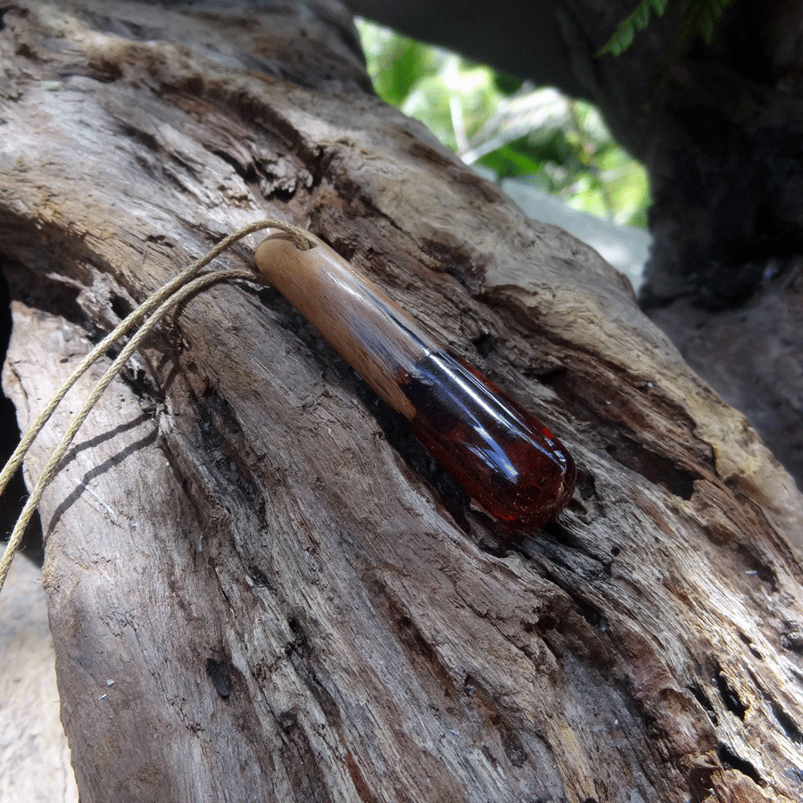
(1) Real size comparison: the amber resin pendant at pixel x=427, y=385 versus the pale wooden top of pendant at pixel x=348, y=314. Which is bigger?
Solution: the amber resin pendant
(2) Please work out how wide the pale wooden top of pendant at pixel x=348, y=314 is. Measure in cm. Round it. Don't use digits.
Solution: one centimetre
(3) Wider than 3 centimetres? I mean the red resin.
Solution: no
(4) What distance separates the red resin from the camera in cm? Round it. Don't use digits.
Solution: nine centimetres
